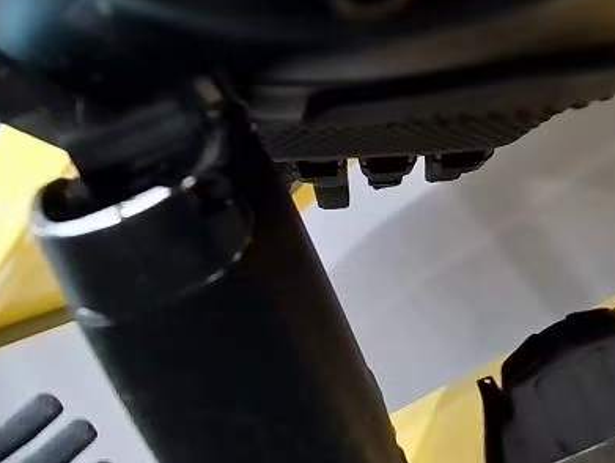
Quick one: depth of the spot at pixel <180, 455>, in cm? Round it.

Around 6 centimeters.

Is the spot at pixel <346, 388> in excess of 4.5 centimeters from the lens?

Yes.

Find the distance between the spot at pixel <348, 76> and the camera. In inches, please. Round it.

2 inches.

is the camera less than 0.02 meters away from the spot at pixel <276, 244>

No.

